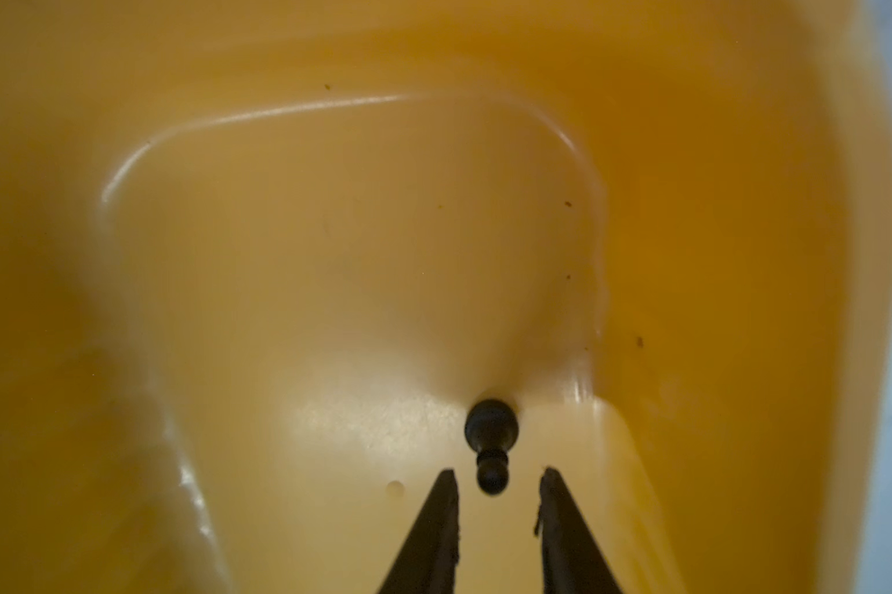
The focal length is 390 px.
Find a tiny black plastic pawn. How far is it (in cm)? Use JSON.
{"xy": [492, 422], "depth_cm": 10.9}
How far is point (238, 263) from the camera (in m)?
0.105
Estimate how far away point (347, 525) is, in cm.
12.5
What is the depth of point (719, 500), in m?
0.069
